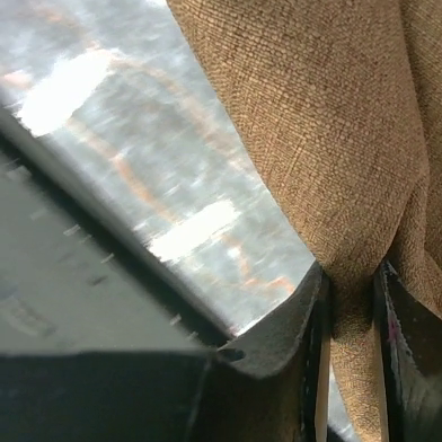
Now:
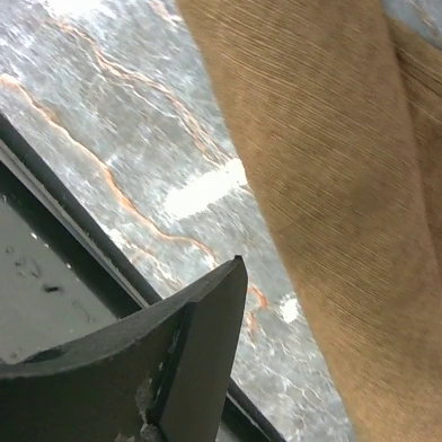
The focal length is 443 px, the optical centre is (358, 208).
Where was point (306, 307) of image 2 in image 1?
moved
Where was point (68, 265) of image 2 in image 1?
[104, 258]
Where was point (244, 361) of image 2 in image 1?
hidden
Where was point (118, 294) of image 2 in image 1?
[154, 286]
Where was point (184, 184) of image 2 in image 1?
[193, 175]
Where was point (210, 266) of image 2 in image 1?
[234, 259]
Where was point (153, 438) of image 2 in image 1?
on the gripper
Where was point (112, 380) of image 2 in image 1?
on the gripper
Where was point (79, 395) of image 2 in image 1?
on the gripper
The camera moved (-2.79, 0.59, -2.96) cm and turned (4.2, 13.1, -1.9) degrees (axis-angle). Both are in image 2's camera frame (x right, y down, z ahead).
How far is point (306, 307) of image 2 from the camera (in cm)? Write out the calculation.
Match in image 1: it moved, so can't triangulate
Estimated depth ≈ 17.0 cm
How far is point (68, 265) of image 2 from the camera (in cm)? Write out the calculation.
Match in image 1: (104, 258)
Lens distortion: too large to triangulate
Estimated depth ≈ 19.3 cm
